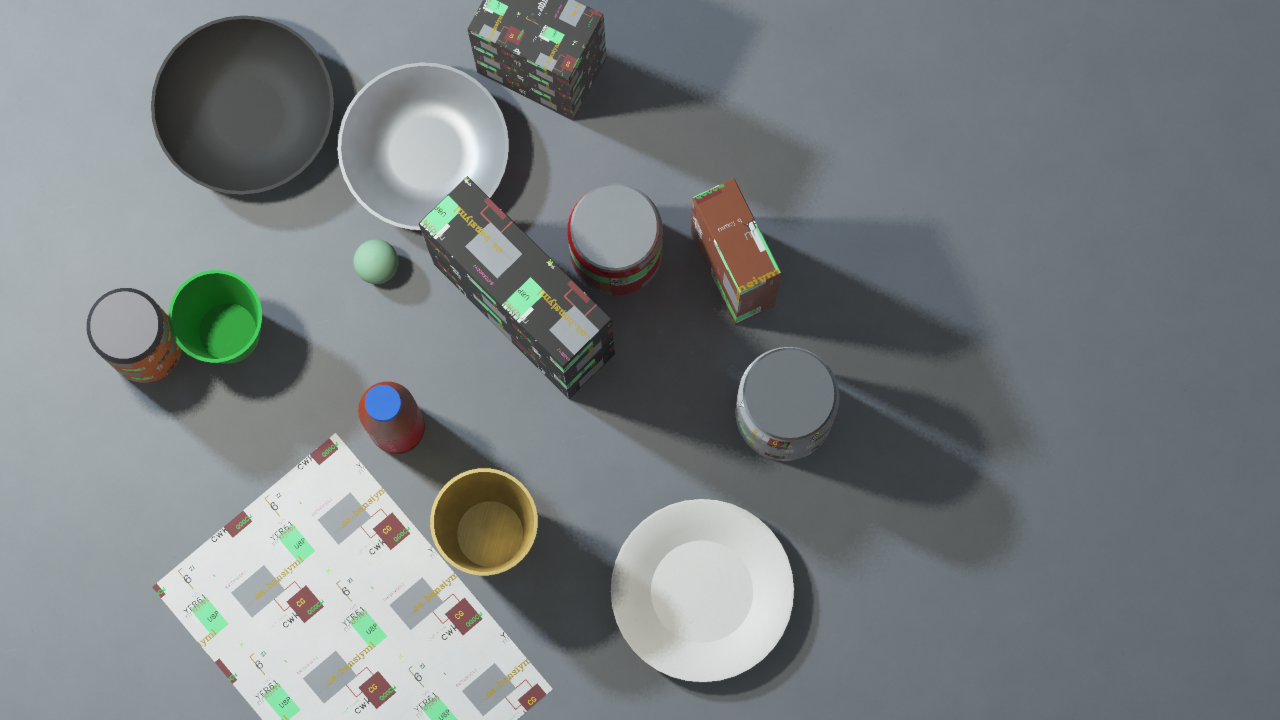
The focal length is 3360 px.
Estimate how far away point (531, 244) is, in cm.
279.5
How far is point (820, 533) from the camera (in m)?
2.96
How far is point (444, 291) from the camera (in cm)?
298.9
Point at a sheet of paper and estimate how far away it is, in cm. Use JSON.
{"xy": [344, 608], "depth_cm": 294.8}
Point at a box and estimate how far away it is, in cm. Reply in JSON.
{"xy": [518, 287], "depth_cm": 278.9}
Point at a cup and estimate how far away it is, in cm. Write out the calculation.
Location: (483, 521)
Endpoints: (430, 521), (537, 521)
Span in pixels = 537 - 430 = 107 px
True span ≈ 9.3 cm
Depth = focal length × true span / span in pixels = 3360 × 9.3 / 107 = 292.0 cm
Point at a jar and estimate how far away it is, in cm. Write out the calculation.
Location: (786, 403)
Endpoints: (739, 388), (833, 419)
Span in pixels = √((833 - 739)² + (419 - 388)²) = 99 px
True span ≈ 8.4 cm
Depth = focal length × true span / span in pixels = 3360 × 8.4 / 99 = 285.1 cm
